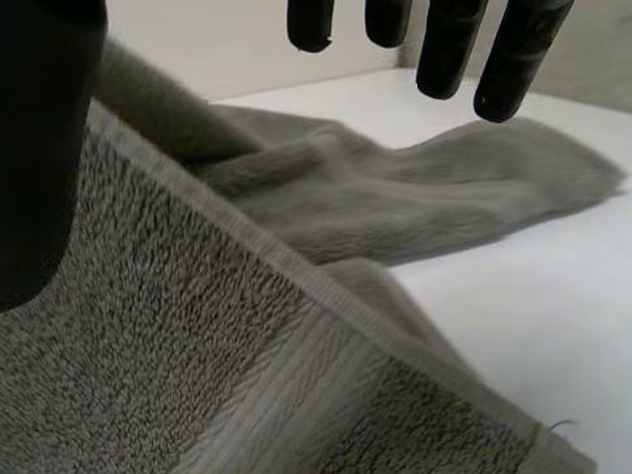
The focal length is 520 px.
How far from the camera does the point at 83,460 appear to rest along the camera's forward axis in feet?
0.483

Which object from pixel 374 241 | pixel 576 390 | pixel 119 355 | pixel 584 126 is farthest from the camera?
pixel 584 126

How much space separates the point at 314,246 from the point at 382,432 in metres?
0.165

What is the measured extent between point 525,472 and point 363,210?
208mm

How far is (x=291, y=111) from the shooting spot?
2.074 ft

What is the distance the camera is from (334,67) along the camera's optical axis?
0.797m

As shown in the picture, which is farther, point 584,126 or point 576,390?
point 584,126

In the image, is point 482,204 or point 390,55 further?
point 390,55

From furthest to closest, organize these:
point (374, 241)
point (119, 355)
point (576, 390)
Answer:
point (374, 241) > point (576, 390) > point (119, 355)

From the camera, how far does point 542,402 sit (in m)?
0.221

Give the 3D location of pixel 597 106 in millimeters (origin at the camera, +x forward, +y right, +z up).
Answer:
(619, 331, 154)

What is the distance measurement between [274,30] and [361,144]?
37.2cm

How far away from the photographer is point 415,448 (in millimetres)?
152

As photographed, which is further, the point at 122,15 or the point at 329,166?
the point at 122,15

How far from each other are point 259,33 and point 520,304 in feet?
1.870

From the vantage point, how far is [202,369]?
146 millimetres

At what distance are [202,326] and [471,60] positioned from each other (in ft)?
2.372

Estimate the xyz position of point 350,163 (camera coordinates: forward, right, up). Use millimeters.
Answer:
(414, 27, 59)

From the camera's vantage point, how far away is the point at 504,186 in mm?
357

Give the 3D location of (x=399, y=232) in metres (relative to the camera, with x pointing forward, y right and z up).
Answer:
(0.318, 0.051, 0.003)

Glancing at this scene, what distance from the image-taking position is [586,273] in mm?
304

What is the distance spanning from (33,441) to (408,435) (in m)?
0.109

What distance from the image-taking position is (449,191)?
0.363 m
